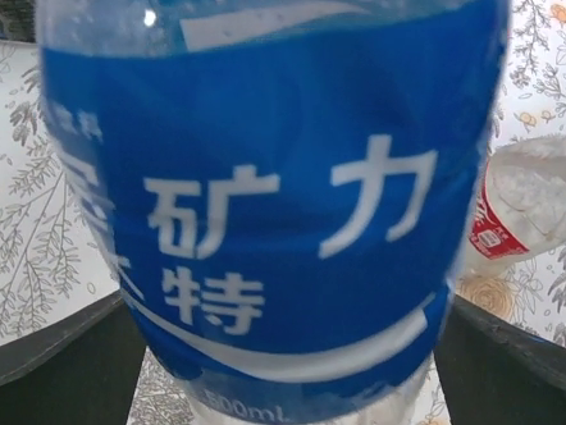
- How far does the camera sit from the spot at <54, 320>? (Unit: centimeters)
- Maybe 30.1 centimeters.
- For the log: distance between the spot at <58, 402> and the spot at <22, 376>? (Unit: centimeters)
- It comes to 1.5 centimeters.
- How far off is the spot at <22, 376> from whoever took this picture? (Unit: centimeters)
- Close to 8.2 centimeters.
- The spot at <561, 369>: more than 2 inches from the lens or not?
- yes
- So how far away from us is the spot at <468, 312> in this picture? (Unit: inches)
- 4.8 inches or so.
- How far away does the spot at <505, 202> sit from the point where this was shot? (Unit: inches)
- The spot at <505, 202> sits about 10.3 inches away.
